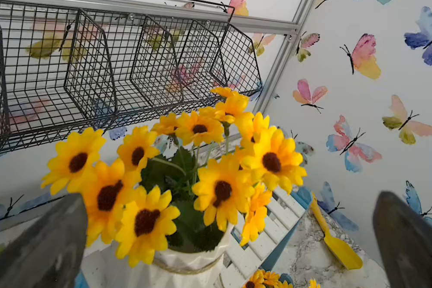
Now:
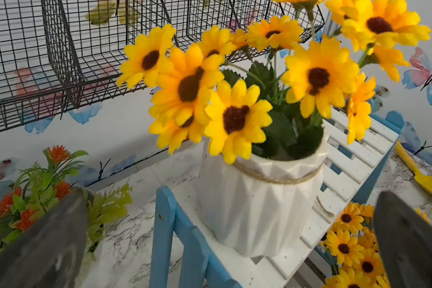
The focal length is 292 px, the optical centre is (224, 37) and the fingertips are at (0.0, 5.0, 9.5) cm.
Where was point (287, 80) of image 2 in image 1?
[197, 191]
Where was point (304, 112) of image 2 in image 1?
[206, 221]
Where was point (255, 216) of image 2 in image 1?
out of view
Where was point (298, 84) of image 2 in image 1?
[205, 195]
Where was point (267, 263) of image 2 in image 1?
out of view
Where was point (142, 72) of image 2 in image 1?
[67, 176]
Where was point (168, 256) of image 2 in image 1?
out of view
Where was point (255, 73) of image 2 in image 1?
[178, 160]
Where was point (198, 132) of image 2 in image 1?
[110, 236]
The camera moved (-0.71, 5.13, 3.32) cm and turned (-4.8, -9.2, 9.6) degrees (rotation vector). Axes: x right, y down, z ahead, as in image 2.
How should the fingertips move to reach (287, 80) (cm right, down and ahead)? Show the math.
Same point in image 1: (197, 191)
Lens distortion: small, but non-square pixels can throw off triangulation
Depth by eye ~ 15.3 cm
Right of the camera ~ 3.3 cm
Down from the camera ~ 2.1 cm
From the fingertips = (right, down, depth) - fingertips = (3.3, 2.1, 15.3) - (0.0, 5.0, 9.5) = (3.3, -2.9, 5.8) cm
Is that point where the fingertips would close? no
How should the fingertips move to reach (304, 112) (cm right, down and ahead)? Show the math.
Same point in image 1: (206, 221)
Lens distortion: small, but non-square pixels can throw off triangulation
Depth by eye ~ 15.0 cm
Right of the camera ~ 4.1 cm
Down from the camera ~ 3.6 cm
From the fingertips = (right, down, depth) - fingertips = (4.1, 3.6, 15.0) - (0.0, 5.0, 9.5) = (4.1, -1.4, 5.5) cm
Is that point where the fingertips would close? no
